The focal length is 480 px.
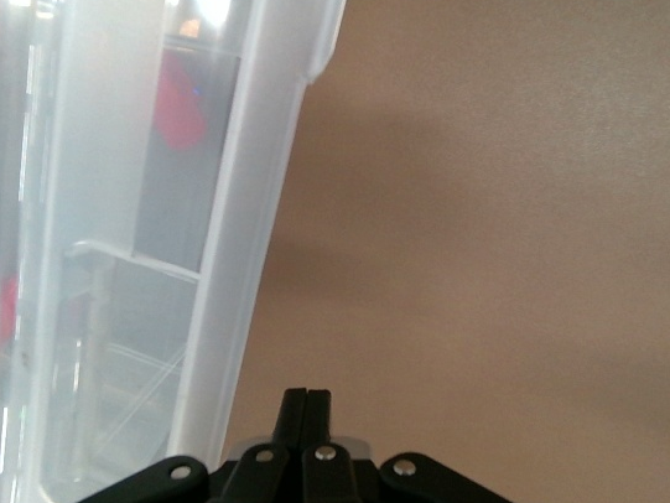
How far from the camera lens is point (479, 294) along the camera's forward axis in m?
0.286

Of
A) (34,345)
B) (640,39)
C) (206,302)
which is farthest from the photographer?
(34,345)

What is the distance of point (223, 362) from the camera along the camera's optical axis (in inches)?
7.60

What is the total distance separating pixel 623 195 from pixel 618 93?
0.054m

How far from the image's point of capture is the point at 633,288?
0.875ft

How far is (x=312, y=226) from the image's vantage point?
0.296m

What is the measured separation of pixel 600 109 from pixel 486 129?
0.058 meters

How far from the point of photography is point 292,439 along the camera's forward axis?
0.423ft

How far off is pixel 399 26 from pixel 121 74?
0.149 m

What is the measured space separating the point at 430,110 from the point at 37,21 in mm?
215

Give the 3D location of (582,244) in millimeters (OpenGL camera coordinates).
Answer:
(139, 4, -267)

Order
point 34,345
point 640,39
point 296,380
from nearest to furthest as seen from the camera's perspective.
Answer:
point 640,39 → point 34,345 → point 296,380

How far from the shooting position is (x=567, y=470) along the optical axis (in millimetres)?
300

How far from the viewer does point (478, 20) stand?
249mm

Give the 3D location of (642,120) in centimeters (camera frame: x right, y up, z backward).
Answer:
(16.0, 6.8, -24.5)

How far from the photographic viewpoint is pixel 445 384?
0.998ft

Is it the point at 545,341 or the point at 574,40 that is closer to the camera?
the point at 574,40

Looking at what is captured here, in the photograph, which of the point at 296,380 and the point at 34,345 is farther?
the point at 296,380

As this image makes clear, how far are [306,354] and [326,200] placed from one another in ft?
0.342

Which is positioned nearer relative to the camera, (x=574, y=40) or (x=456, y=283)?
(x=574, y=40)

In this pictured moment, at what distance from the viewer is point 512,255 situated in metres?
0.277

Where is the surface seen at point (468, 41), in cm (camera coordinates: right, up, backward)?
(7.2, 11.3, -25.3)

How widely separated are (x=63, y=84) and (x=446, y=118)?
204 mm
